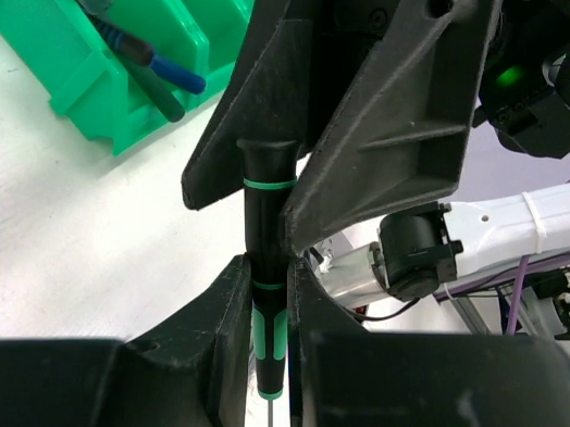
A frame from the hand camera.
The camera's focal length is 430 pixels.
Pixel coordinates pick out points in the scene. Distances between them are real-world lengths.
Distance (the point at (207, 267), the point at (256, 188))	27.8 cm
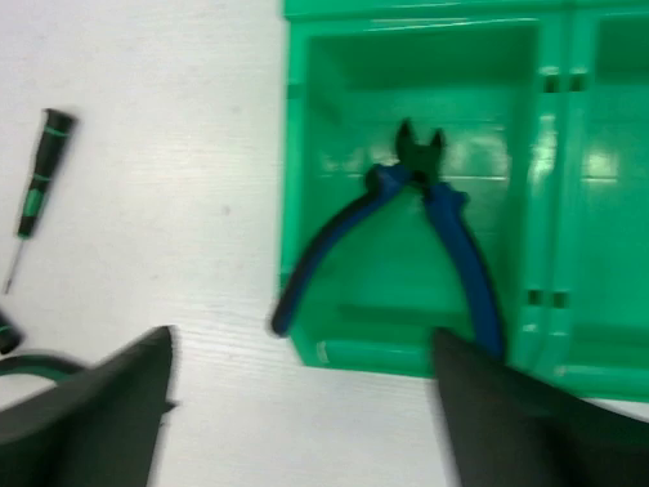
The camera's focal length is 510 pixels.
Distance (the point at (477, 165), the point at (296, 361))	16.2 cm
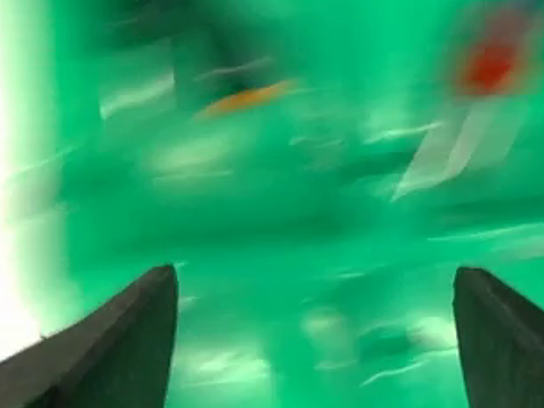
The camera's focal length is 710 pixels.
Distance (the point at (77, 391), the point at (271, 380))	22.6 cm
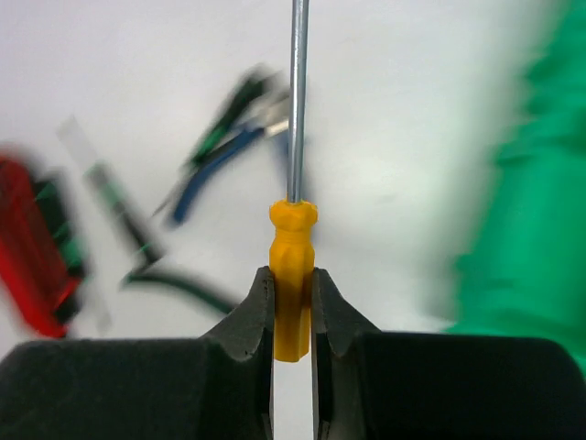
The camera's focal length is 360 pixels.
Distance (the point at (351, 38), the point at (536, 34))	14.5 cm
